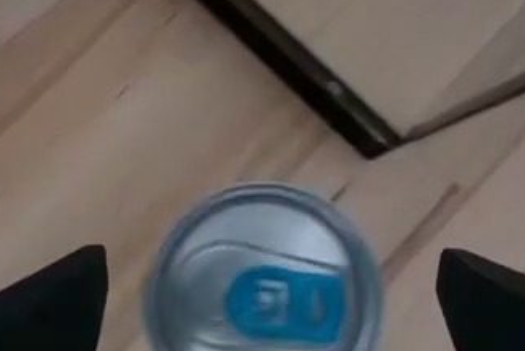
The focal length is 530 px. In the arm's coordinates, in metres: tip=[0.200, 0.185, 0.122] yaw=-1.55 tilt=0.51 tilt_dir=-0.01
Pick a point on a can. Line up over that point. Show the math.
Can: at (262, 301)
Spot straight below the gripper: (287, 277)
Offset right in the picture: about -0.005 m
Offset up in the picture: about -0.005 m
Picture right, in the arm's axes = (cos(yaw), sin(yaw)) = (cos(-1.55), sin(-1.55)) = (0.021, -1.000)
Picture up, in the arm's axes = (-sin(yaw), cos(yaw)) = (1.000, 0.021)
Move = offset right * picture right + offset up * picture up = -0.005 * (0.021, -1.000) + (-0.005) * (1.000, 0.021) = (-0.005, 0.005) m
Goal = tip + move = (0.200, 0.185) + (-0.005, 0.005) = (0.195, 0.190) m
Length of the move = sqrt((-0.005)^2 + 0.005^2) = 0.007 m
Already lined up (within 0.02 m)? 0.007 < 0.02, so yes
